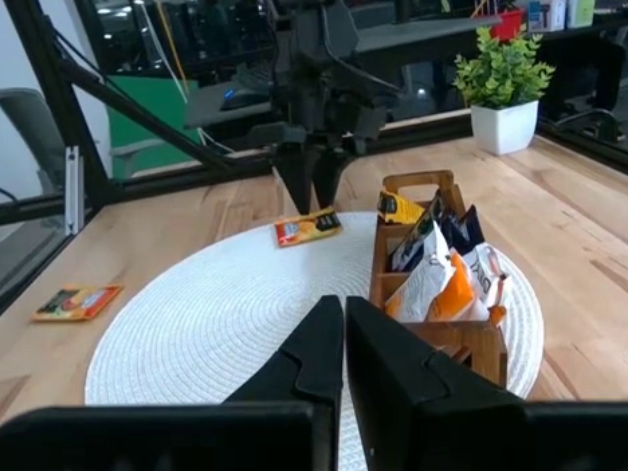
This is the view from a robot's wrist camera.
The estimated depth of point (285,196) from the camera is 639 millimetres.
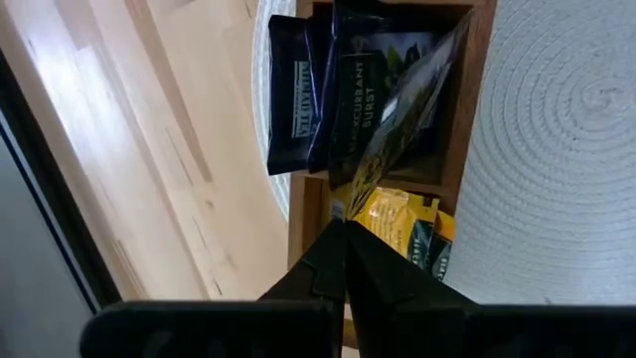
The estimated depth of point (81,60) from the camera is 248 millimetres.
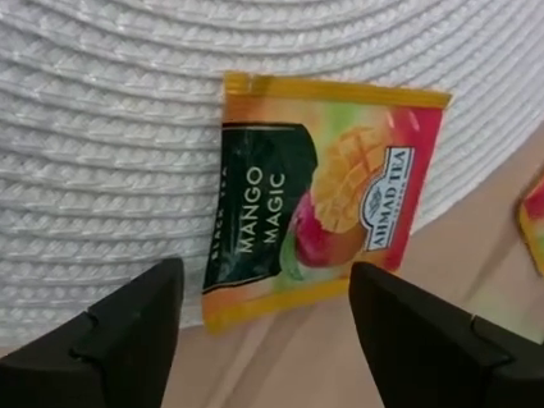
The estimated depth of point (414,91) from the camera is 129 millimetres.
